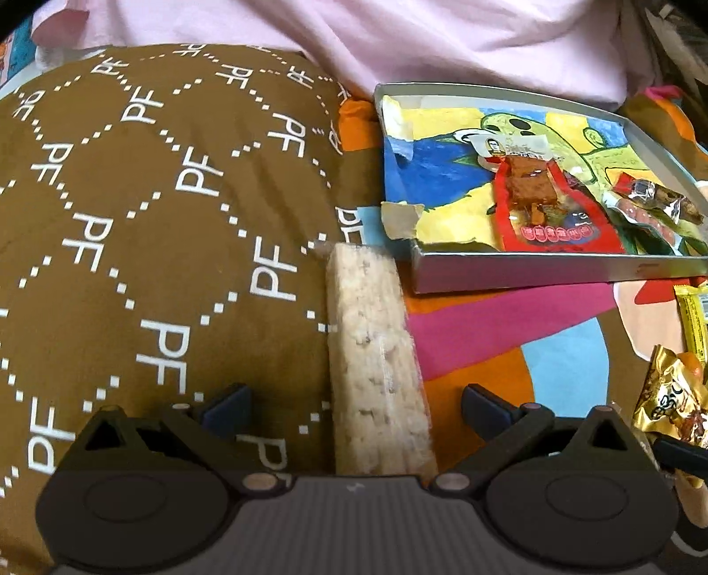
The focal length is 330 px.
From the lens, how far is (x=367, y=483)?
6.2 cm

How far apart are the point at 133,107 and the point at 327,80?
0.631 ft

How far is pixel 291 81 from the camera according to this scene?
0.225 meters

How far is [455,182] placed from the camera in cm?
23.7

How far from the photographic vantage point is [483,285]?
17.8 cm

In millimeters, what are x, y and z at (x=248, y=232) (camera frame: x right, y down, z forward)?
(-59, -41, 169)

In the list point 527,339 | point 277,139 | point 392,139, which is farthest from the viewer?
point 392,139

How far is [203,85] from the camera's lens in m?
0.173

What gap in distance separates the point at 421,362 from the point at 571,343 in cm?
9.0

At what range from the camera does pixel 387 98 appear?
291mm

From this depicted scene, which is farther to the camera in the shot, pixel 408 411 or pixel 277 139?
pixel 277 139

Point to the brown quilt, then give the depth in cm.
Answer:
(133, 230), 13.8 cm

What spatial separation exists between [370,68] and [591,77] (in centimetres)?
34.2

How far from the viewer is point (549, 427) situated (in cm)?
8.0

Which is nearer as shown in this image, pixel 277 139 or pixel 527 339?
pixel 527 339

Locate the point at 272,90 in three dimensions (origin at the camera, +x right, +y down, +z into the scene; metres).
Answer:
(-0.063, -0.163, 0.201)

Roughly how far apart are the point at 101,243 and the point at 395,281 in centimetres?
15.8

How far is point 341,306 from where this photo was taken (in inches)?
6.06
